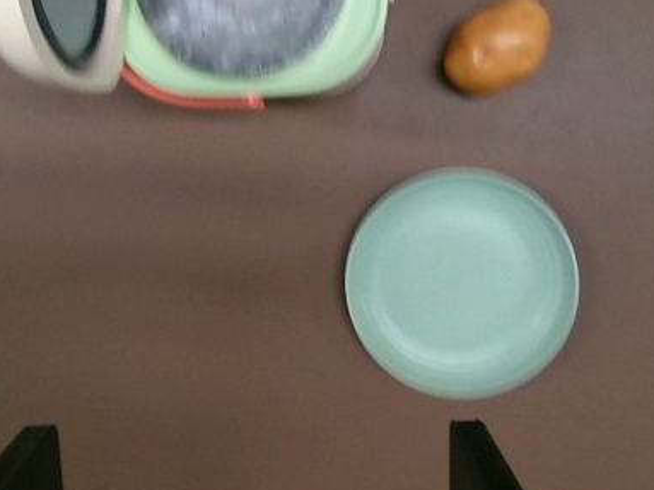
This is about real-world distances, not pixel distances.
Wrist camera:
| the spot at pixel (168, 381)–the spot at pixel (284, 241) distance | 18 centimetres. |
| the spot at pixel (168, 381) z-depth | 63 centimetres. |
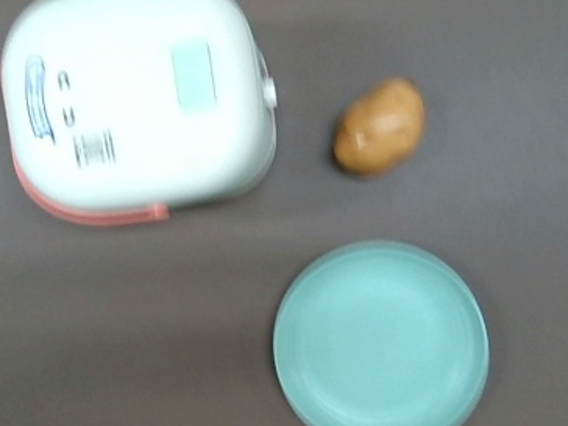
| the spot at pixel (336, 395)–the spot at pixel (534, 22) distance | 40 centimetres. |
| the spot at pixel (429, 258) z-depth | 57 centimetres. |
